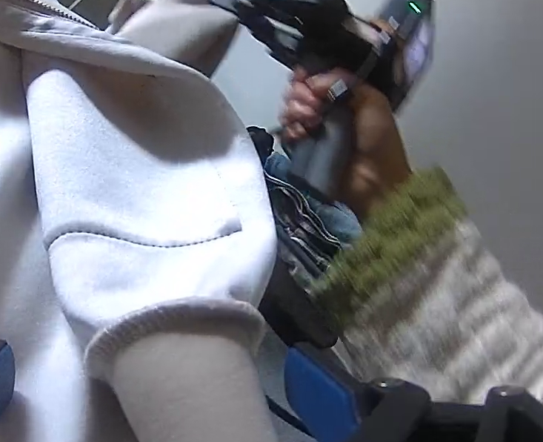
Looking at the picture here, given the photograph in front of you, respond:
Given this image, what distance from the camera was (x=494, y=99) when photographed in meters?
1.815

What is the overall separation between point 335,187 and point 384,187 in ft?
0.119

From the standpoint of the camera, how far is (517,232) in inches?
68.40

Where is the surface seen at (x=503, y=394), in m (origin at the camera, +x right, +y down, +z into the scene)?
(0.045, 0.032, 0.096)

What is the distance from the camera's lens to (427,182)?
383 mm

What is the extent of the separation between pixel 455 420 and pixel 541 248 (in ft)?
6.059

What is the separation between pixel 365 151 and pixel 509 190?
156.1cm

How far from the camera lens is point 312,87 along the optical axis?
1.325 ft

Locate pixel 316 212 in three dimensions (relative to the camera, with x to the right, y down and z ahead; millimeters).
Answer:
(62, -12, 763)

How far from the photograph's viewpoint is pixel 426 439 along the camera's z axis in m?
0.094

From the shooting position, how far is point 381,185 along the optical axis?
1.286 ft

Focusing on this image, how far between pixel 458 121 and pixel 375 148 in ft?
5.178

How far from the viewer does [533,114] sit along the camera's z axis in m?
1.778

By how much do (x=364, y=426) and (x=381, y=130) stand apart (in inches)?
12.78

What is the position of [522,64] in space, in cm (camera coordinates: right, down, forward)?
(93.1, -54.7, 180.9)

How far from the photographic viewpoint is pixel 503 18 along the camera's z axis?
1.848 meters

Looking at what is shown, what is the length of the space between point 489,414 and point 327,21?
34.8 centimetres

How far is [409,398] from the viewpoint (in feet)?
0.318
